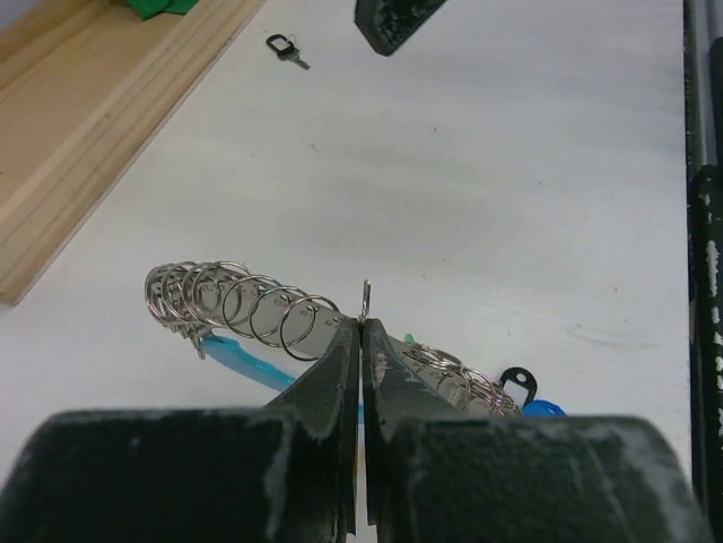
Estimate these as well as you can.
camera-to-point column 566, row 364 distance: 0.27 m
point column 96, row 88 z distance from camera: 0.50 m
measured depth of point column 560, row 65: 0.44 m
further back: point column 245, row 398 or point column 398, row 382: Point column 245, row 398
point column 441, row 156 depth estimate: 0.38 m
